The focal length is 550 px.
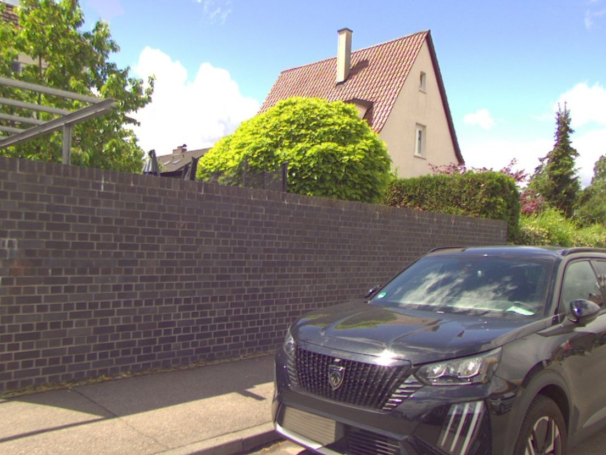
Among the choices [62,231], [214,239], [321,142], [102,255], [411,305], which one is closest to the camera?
[411,305]

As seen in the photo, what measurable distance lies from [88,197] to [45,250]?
627 mm

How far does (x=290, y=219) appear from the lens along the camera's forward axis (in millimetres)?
7072

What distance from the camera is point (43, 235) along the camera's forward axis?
15.3 ft

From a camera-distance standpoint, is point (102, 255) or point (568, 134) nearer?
point (102, 255)

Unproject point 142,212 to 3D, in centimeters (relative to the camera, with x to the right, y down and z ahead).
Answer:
(-164, -15, 542)

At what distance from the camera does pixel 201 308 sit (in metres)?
6.03

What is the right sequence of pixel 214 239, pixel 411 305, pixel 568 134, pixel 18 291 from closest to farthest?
pixel 411 305, pixel 18 291, pixel 214 239, pixel 568 134

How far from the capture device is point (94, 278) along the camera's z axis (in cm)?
501

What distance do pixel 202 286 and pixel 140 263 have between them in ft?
2.80

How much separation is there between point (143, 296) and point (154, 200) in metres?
0.96

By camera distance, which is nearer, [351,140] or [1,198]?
[1,198]

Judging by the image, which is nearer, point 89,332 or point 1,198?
point 1,198

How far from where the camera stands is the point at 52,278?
4.73 metres

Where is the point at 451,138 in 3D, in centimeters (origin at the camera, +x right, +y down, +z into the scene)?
(705, -409, 2770)

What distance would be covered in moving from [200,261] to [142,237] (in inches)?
31.7

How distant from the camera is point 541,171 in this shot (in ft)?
72.3

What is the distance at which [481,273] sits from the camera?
5.29 metres

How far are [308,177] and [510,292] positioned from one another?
426cm

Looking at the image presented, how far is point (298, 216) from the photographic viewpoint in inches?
284

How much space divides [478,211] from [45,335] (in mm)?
9898

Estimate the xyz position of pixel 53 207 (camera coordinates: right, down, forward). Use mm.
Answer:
(-2269, -180, 4738)

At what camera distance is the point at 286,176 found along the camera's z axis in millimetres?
9336
